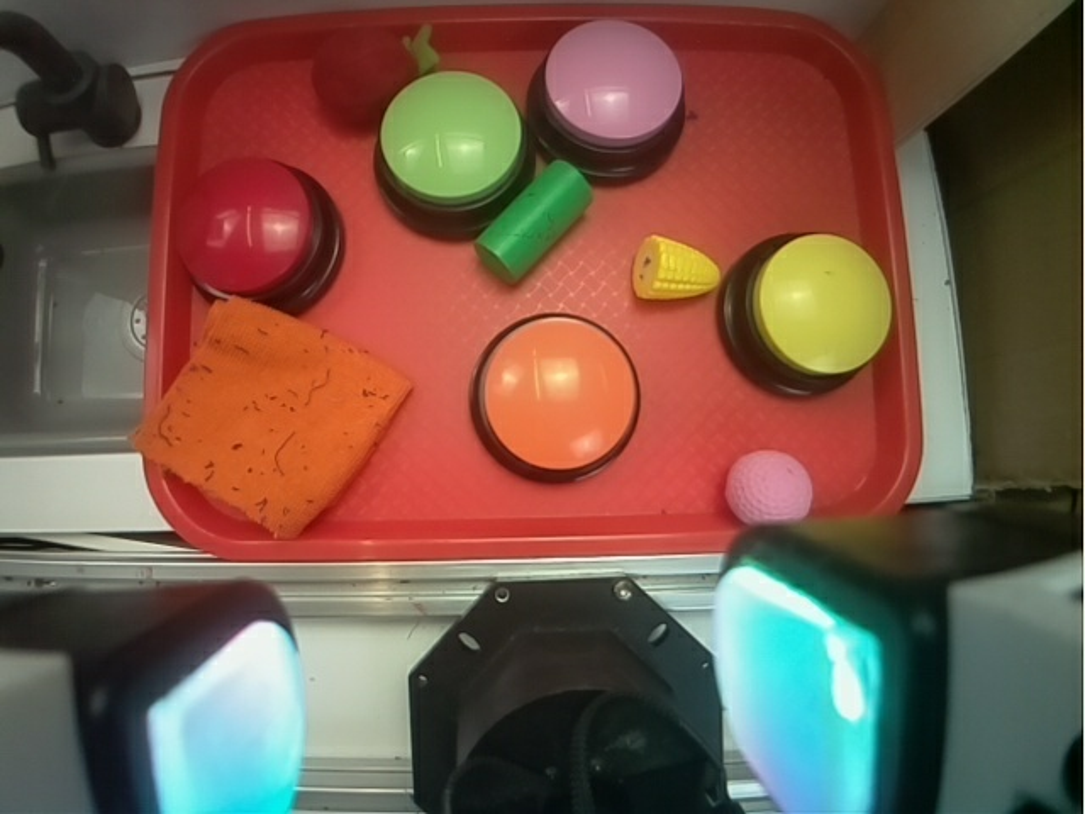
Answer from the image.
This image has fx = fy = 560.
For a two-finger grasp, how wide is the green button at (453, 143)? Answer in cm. 7.4 centimeters.
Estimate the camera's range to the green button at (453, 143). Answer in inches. 10.7 inches.
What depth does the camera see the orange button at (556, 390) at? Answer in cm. 26.8 centimeters.
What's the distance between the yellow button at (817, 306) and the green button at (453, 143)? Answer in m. 0.197 meters.
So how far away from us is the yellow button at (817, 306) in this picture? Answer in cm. 26.9 centimeters.
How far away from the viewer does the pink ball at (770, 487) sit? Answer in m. 0.262 meters.
